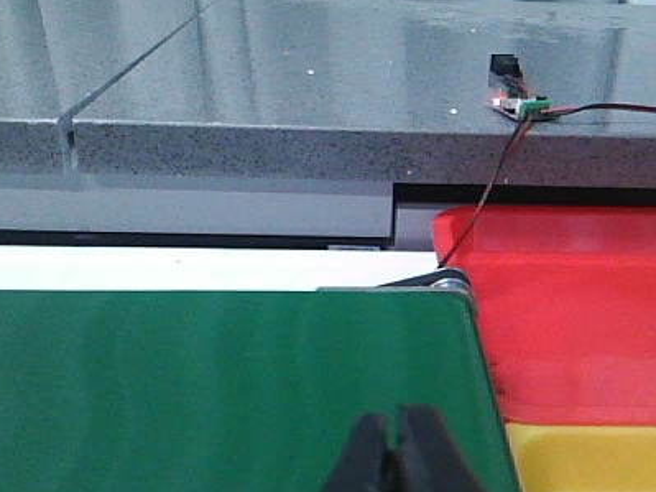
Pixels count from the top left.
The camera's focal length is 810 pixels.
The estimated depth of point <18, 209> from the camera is 23.7 in.
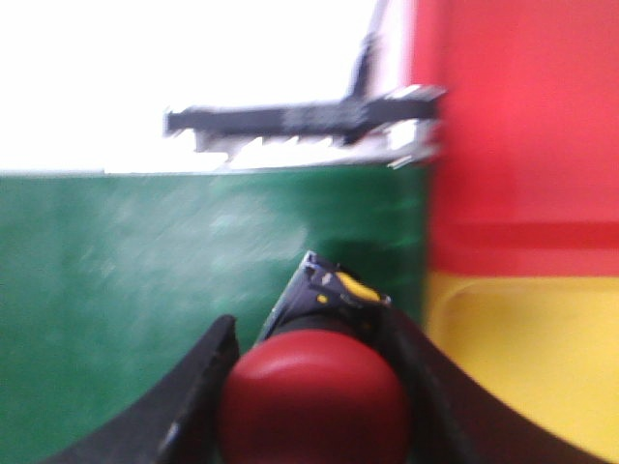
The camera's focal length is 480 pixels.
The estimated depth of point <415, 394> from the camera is 3.4 in.
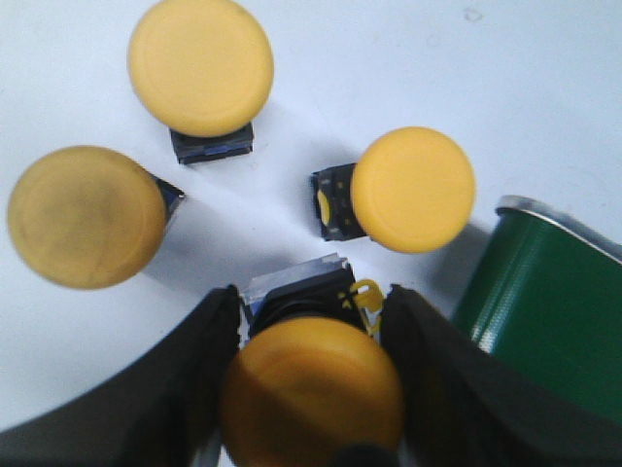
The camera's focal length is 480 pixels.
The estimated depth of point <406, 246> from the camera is 5.6 in.
